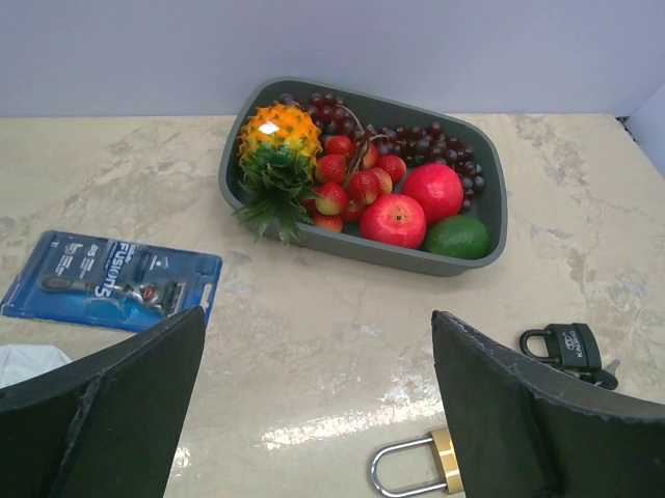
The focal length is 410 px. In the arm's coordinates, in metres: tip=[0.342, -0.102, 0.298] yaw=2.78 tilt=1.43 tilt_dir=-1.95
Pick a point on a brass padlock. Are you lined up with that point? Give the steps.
Brass padlock: pixel (444, 451)
Where the gripper would land if lowered straight down: (279, 443)
Gap right in the picture ≈ 0.158 m
Gap up in the picture ≈ -0.005 m
Picture right, in the arm's axes = (cos(yaw), sin(yaw)) = (cos(2.78), sin(2.78)) = (-0.935, 0.354)
Picture up, in the arm's axes = (-sin(yaw), cos(yaw)) = (-0.354, -0.935)
Move = gap right × picture right + gap up × picture up = 0.158 × (-0.935, 0.354) + (-0.005) × (-0.354, -0.935) = (-0.146, 0.061) m
New position = tip + move = (0.342, -0.102) + (-0.146, 0.061) = (0.196, -0.041) m
Distance to move = √((-0.146)² + 0.061²) = 0.158 m
Lined up (within 0.02 m)? 0.158 ≥ 0.02, so no
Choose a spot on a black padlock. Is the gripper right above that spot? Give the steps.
Black padlock: pixel (572, 344)
Where the gripper would land if lowered straight down: (279, 443)
Gap right in the picture ≈ 0.328 m
Gap up in the picture ≈ 0.108 m
Picture right, in the arm's axes = (cos(yaw), sin(yaw)) = (cos(2.78), sin(2.78)) = (-0.935, 0.354)
Picture up, in the arm's axes = (-sin(yaw), cos(yaw)) = (-0.354, -0.935)
Move = gap right × picture right + gap up × picture up = 0.328 × (-0.935, 0.354) + 0.108 × (-0.354, -0.935) = (-0.345, 0.015) m
New position = tip + move = (0.342, -0.102) + (-0.345, 0.015) = (-0.003, -0.087) m
Distance to move = √((-0.345)² + 0.015²) = 0.345 m
Lined up (within 0.02 m)? 0.345 ≥ 0.02, so no
